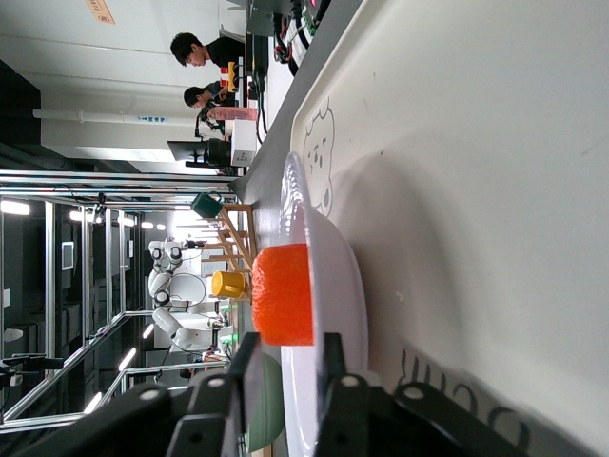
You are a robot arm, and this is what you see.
Operator: The plate at [338, 276] closer than 0.36 m to the lens?
A: No
B: Yes
Robot: B
Operator: I want the one farther from the camera, the surface at [556, 341] or the orange at [282, 294].
A: the orange at [282, 294]
B: the surface at [556, 341]
Robot: A
Operator: Tell me the distance from the viewpoint to the surface at [491, 364].
A: 0.036 m
B: 0.119 m
C: 0.065 m
Robot: B
Operator: Is it the case that the surface at [386, 263] is closer to the camera than the surface at [564, 388]?
A: Yes
B: No
Robot: B
Operator: Distance of the surface at [454, 335] from the lens?
A: 0.067 m
B: 0.138 m
Robot: B
